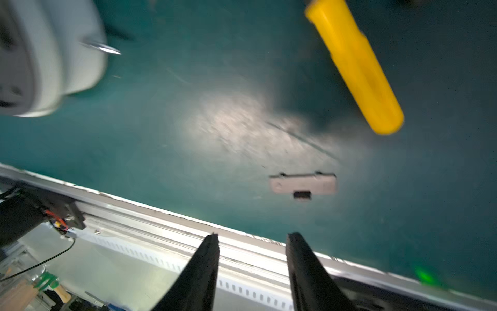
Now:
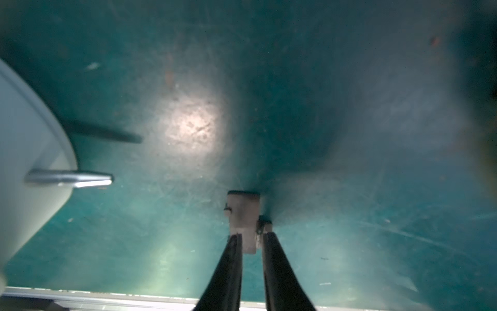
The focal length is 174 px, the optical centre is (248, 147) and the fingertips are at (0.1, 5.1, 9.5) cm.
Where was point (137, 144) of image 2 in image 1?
[135, 42]
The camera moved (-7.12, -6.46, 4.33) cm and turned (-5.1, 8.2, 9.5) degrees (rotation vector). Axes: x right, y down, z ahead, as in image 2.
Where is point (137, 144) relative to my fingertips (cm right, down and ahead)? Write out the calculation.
Match in image 1: (135, 42)
Lens distortion: small, but non-square pixels can throw off triangulation
Depth by eye ≈ 7.7 cm
Right of the camera = (x − centre x) × depth / focal length = (137 − 248) × 7.7 / 174 = -4.9 cm
Down from the camera = (y − centre y) × depth / focal length = (144 − 147) × 7.7 / 174 = -0.1 cm
From the fingertips = (right, down, depth) − fingertips = (-4.9, -0.1, 7.7) − (0.1, 5.1, 9.5) = (-5.0, -5.2, -1.8) cm
Would closing now pinch that exact spot? no
